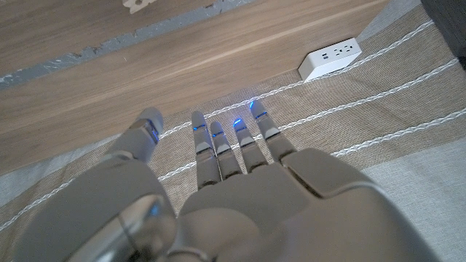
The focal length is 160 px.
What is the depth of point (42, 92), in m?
0.261
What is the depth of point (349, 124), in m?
0.472
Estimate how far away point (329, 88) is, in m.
0.504
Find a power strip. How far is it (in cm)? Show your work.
Pixel: (329, 59)
Opposite edges: (325, 47), (333, 70)
Span in the image = √((333 − 325)² + (70 − 47)²) = 24 px
Physical span ≈ 7.2 cm
Distance = focal length × physical span / span in the image = 160 × 7.2 / 24 = 48.0 cm
